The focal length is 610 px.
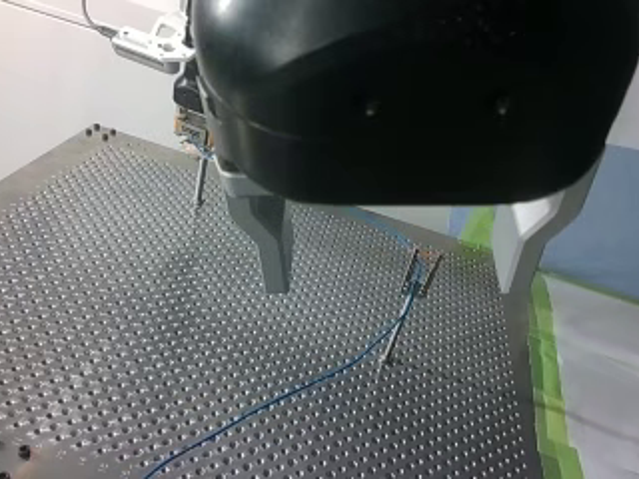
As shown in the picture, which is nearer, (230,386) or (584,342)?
(230,386)

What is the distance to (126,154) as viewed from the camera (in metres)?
1.060

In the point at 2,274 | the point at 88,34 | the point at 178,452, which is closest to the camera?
the point at 178,452

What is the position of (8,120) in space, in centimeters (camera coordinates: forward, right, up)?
(168.8, -83.2, 31.8)

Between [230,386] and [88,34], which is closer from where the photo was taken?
[230,386]

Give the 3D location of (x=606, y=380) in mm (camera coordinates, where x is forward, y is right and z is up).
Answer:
(847, 410, -201)

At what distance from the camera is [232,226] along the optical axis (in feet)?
3.102

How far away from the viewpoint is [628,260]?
3.886 ft

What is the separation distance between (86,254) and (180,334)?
0.609 feet

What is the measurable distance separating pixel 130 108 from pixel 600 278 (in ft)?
3.904

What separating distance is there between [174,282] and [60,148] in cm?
38.5

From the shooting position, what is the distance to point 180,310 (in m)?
0.752

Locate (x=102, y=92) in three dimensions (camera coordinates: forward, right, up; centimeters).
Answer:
(159.0, -54.9, 37.2)

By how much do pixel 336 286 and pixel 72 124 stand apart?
43.05 inches

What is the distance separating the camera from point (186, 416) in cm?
61.6

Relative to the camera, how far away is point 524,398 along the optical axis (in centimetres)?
76.1

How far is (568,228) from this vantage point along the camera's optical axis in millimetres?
1243

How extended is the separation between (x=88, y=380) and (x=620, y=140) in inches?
56.76

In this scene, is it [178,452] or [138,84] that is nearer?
[178,452]

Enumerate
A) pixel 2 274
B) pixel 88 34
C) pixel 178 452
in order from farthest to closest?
pixel 88 34
pixel 2 274
pixel 178 452

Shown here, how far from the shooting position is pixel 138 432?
1.921 ft

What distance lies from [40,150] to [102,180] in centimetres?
87.1

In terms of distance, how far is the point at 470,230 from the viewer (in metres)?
1.106
